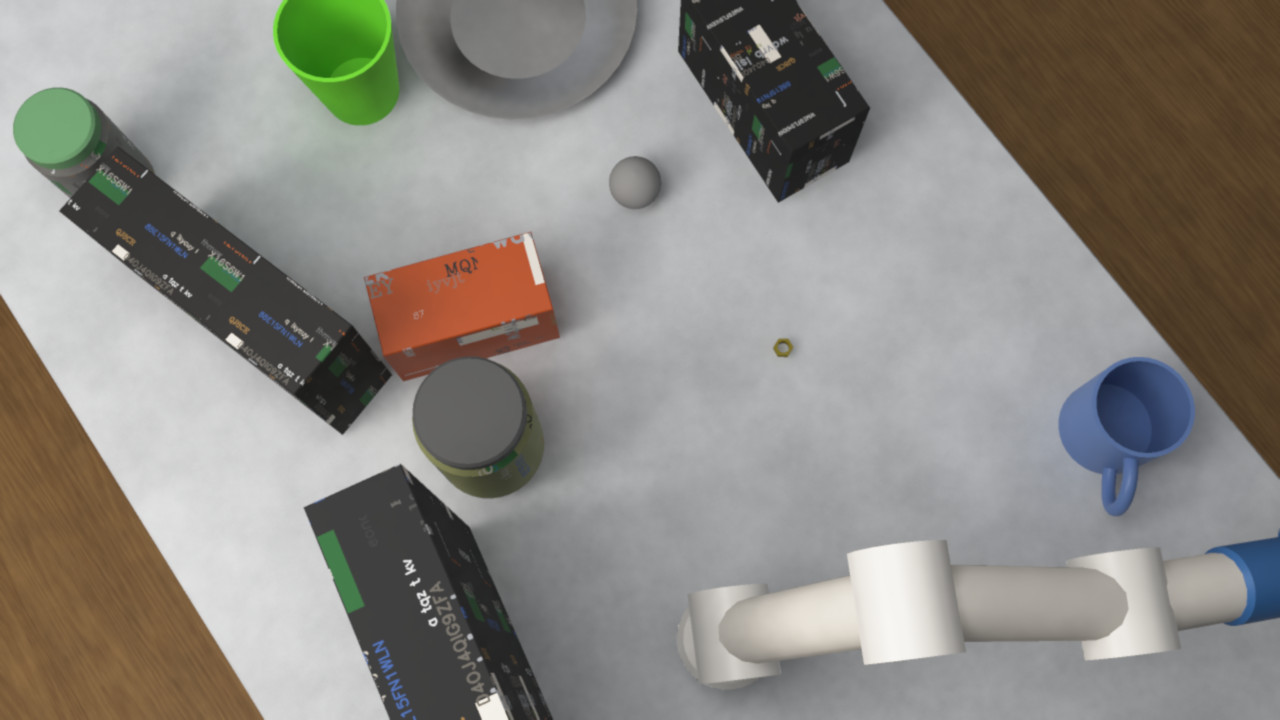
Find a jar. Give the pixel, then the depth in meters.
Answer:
(478, 427), 0.863 meters

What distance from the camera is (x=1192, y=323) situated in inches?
73.94

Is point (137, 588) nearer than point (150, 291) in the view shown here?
No

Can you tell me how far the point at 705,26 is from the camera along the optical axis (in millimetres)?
965

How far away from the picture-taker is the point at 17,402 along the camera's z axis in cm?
185.7

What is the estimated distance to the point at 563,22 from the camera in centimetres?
106.8

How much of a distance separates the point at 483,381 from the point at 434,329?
0.264ft

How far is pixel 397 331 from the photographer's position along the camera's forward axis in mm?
930

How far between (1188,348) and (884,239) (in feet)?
3.352

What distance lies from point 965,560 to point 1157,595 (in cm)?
23.3

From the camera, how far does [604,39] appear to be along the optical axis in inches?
41.58

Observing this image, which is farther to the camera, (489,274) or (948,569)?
(489,274)

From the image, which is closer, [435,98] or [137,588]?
[435,98]

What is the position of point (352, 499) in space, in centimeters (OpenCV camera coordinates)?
(-14.9, 7.2, 69.5)

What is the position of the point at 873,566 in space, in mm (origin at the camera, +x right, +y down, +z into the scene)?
(118, 104, 678)

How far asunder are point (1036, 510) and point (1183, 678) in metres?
0.153

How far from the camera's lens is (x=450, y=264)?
3.088 ft

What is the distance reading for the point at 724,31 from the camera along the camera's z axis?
3.146 feet
